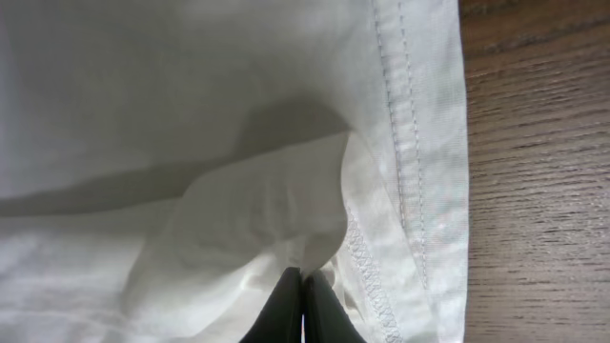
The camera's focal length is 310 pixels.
Tell me how far into the scene the point at (70, 303) sits, measured from the camera. Tell me briefly.
16.4 centimeters from the camera.
The point at (526, 145) and the point at (133, 161): which one is nearer to the camera? Answer in a sentence.
I'd say the point at (526, 145).
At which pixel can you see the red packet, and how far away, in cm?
This photo doesn't show any red packet.
Can you tell how far the cloth at (191, 143) is from the camera? Answer in a sentence.
The depth is 11.2 centimeters.
